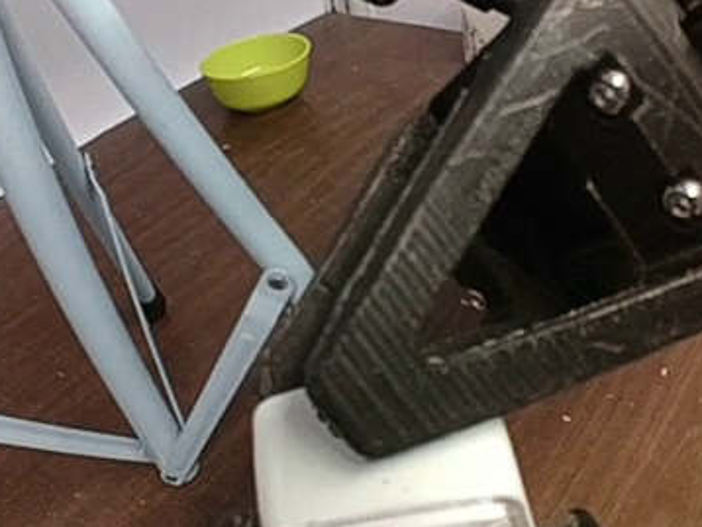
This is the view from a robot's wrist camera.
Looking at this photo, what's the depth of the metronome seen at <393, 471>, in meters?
0.086 m
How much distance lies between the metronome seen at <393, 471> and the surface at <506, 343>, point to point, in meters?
0.023 m
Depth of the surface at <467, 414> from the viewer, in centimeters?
8.8 cm
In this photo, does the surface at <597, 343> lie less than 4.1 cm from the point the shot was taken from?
No
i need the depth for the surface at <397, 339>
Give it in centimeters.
8.7 cm
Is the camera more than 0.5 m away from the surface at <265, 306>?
No
